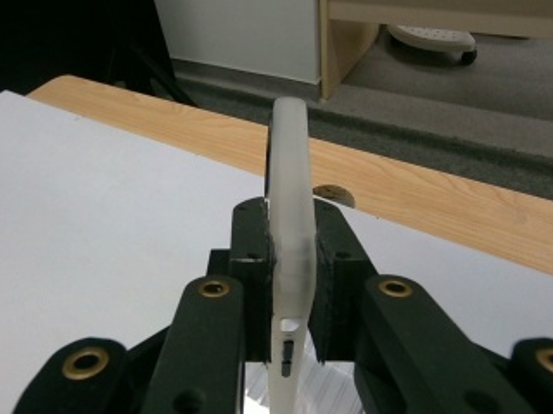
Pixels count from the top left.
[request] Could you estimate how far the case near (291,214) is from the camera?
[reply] From the viewpoint of this photo, the case near (291,214) is 90 millimetres away.
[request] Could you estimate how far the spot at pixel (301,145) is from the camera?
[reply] From the viewpoint of this photo, the spot at pixel (301,145) is 120 millimetres away.
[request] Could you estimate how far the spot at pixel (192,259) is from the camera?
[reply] From the viewpoint of this photo, the spot at pixel (192,259) is 309 millimetres away.
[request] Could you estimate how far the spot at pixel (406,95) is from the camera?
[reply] From the viewpoint of this photo, the spot at pixel (406,95) is 1509 millimetres away.
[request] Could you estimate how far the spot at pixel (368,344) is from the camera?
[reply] From the viewpoint of this photo, the spot at pixel (368,344) is 73 millimetres away.
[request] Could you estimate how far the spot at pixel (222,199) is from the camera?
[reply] From the viewpoint of this photo, the spot at pixel (222,199) is 353 millimetres away.
